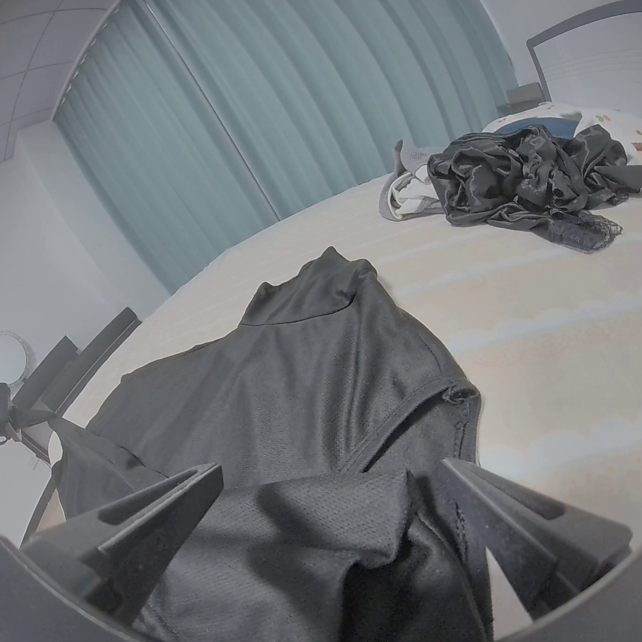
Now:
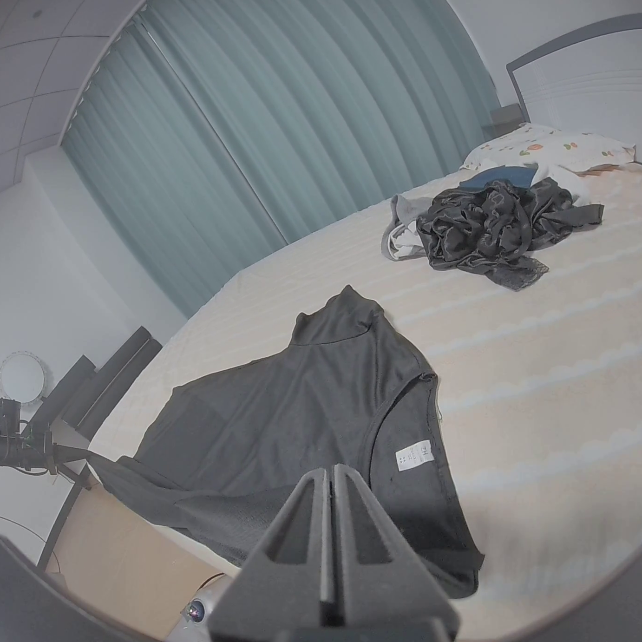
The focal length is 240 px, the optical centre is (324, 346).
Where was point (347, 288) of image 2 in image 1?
[329, 250]
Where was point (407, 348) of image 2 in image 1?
[415, 333]
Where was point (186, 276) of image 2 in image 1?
[174, 255]
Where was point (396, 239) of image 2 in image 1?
[399, 192]
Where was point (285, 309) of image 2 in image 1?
[254, 282]
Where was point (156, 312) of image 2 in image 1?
[142, 293]
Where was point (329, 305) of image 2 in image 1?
[302, 273]
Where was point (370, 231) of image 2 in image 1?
[368, 199]
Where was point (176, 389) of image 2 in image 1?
[123, 378]
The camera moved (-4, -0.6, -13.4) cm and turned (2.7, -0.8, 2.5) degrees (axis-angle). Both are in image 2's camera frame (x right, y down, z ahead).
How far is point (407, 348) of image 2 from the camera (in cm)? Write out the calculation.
Same point in image 1: (415, 333)
Lens distortion: small
Corrected for the turn = (415, 333) rotated by (-2.7, 0.8, -2.5) degrees = (418, 340)
Parallax in x = 418 - 407 = 11 px
Pixels from centre = 418 - 324 = 94 px
Depth = (focal length · move right - pixels from centre · move ahead) / parallax = (240 · (-4) - 94 · (-13.4)) / 11 = (-960 - (-1259.6)) / 11 = 299.6 / 11 = 27.2 cm
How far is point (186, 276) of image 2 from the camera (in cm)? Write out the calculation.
Same point in image 1: (174, 255)
Lens distortion: too large to triangulate
Depth by eye ≈ 217.6 cm
